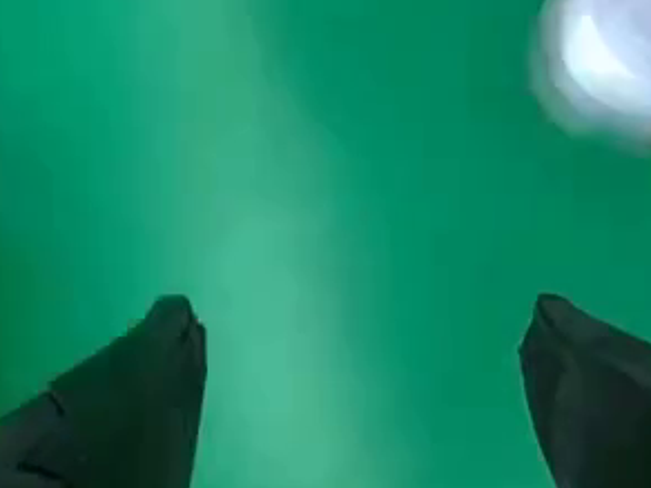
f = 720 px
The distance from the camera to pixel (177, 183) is 329 mm.
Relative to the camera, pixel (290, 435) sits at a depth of 315 mm.
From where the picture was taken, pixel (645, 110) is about 271 mm away.
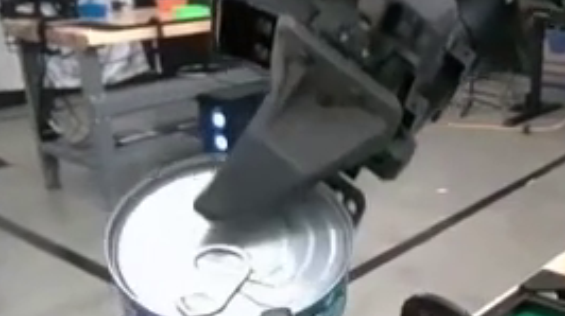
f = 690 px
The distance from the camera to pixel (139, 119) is 3897 mm.
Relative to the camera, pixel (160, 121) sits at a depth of 3941 mm.
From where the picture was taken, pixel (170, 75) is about 3675 mm away.
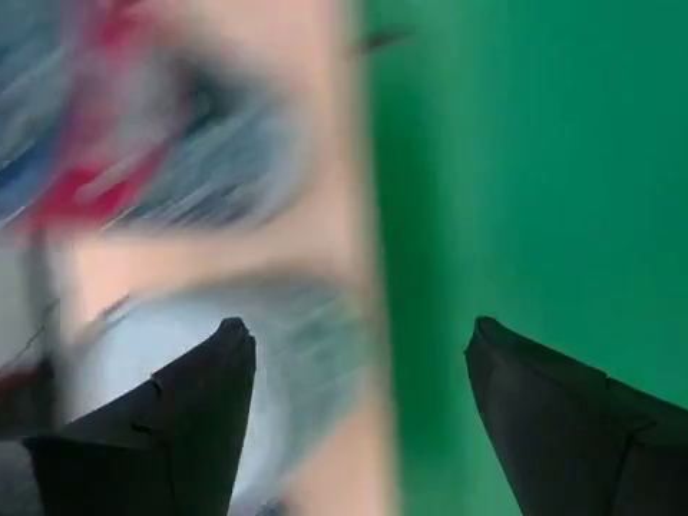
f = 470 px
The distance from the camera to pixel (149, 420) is 59 mm.
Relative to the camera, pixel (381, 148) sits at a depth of 365 mm.
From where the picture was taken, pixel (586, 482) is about 67 mm away.
